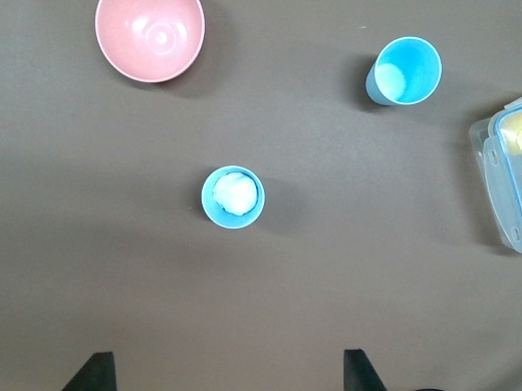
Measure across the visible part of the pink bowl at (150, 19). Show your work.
True size ≈ 13.5 cm
Opposite edges: (95, 27), (204, 27)
Size in pixels = 204 - 95 = 109 px
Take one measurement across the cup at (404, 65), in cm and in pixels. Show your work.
True size ≈ 8.2 cm
Opposite edges: (404, 37), (404, 104)
Size in pixels = 104 - 37 = 67 px
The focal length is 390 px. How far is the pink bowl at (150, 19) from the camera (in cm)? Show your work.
Distance = focal length · true size / size in pixels = 390 · 13.5 / 109 = 48.3 cm
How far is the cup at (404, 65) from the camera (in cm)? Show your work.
Distance = focal length · true size / size in pixels = 390 · 8.2 / 67 = 47.7 cm
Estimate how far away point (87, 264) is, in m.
0.575
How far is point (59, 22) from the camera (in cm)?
52.3
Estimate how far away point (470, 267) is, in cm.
56.4
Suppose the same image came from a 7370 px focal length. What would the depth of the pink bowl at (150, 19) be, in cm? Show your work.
Distance = focal length · true size / size in pixels = 7370 · 13.5 / 109 = 912.8 cm
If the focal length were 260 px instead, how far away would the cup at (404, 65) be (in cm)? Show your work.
Distance = focal length · true size / size in pixels = 260 · 8.2 / 67 = 31.8 cm
